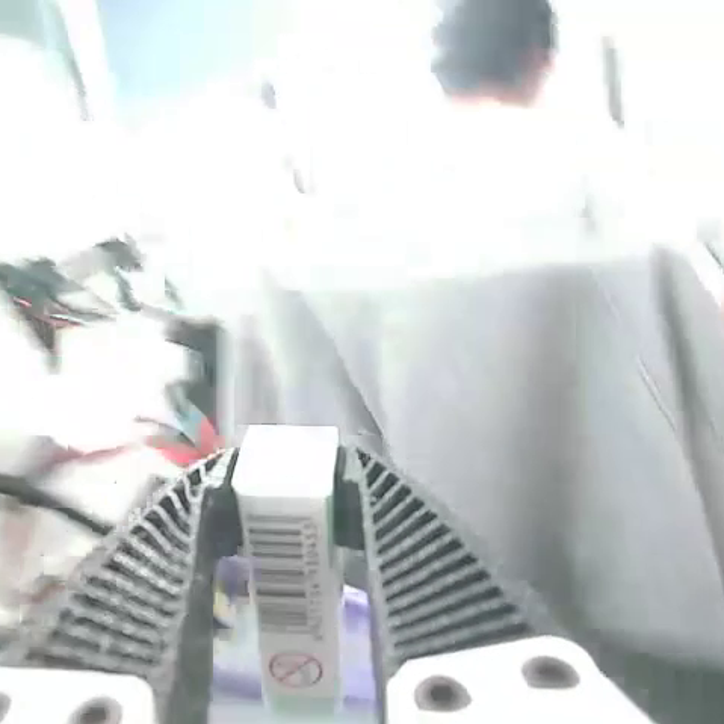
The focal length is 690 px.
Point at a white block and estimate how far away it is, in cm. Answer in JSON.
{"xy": [290, 581], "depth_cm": 12.8}
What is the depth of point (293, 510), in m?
0.120
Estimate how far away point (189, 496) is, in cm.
11.4
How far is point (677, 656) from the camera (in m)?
0.393
